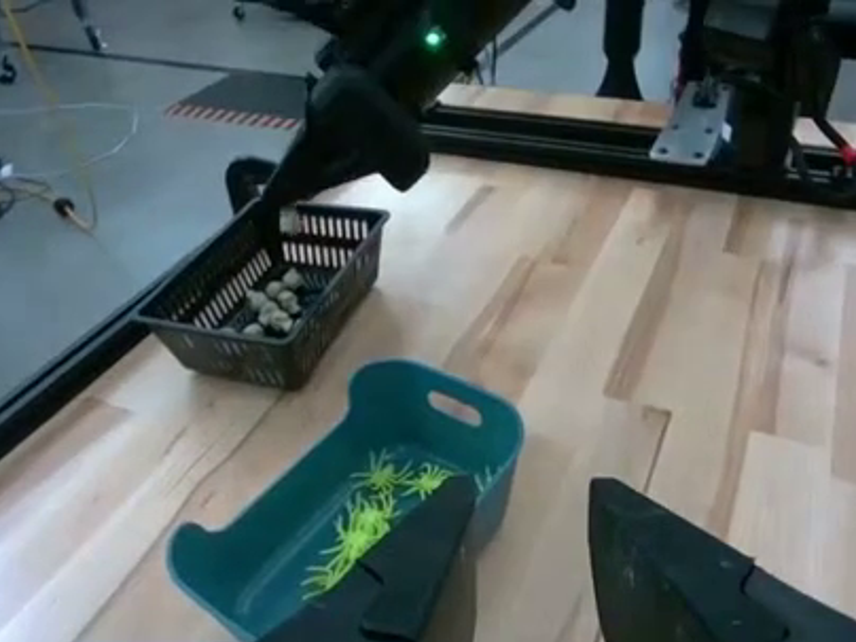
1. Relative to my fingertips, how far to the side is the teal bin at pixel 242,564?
11.8cm to the left
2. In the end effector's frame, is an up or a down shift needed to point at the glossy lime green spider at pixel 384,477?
down
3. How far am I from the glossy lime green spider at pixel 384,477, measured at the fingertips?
~26.6cm
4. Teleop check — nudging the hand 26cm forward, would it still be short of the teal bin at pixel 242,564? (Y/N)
N
